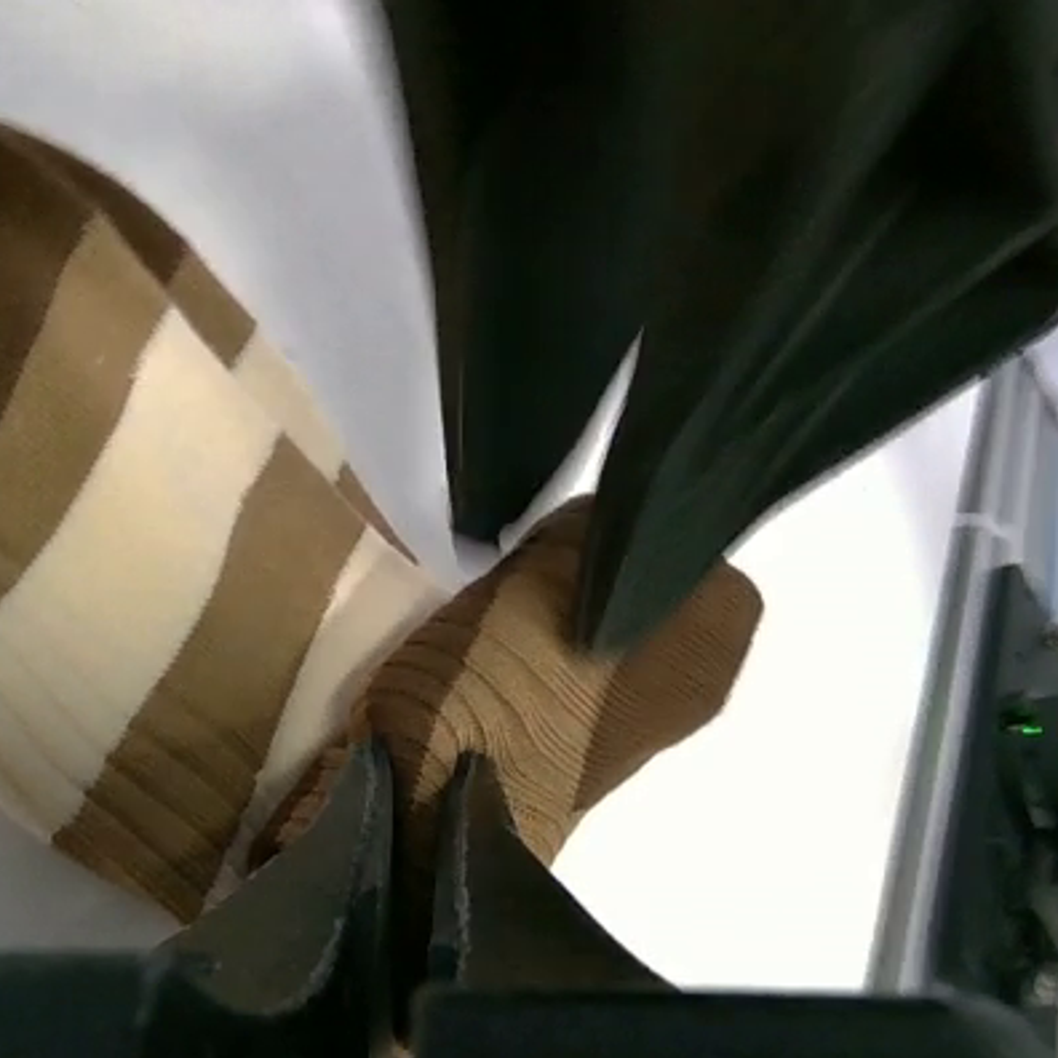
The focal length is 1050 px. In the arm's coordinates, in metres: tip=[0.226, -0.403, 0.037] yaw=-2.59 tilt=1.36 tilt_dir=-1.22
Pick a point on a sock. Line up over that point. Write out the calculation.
Sock: pixel (65, 487)
Going straight down, the gripper lands at: (314, 806)
Error right in the image ≈ -0.050 m
Error up in the image ≈ 0.035 m
Image right, in the arm's axes = (cos(yaw), sin(yaw)) = (cos(-2.59), sin(-2.59)) = (-0.852, -0.524)
Image up, in the arm's axes = (-sin(yaw), cos(yaw)) = (0.524, -0.852)
Move = error right × image right + error up × image up = -0.050 × (-0.852, -0.524) + 0.035 × (0.524, -0.852) = (0.061, -0.004) m
New position = tip + move = (0.226, -0.403) + (0.061, -0.004) = (0.287, -0.407) m
Distance to move = √(0.061² + (-0.004)²) = 0.061 m
Already lined up (within 0.02 m)? 0.061 ≥ 0.02, so no
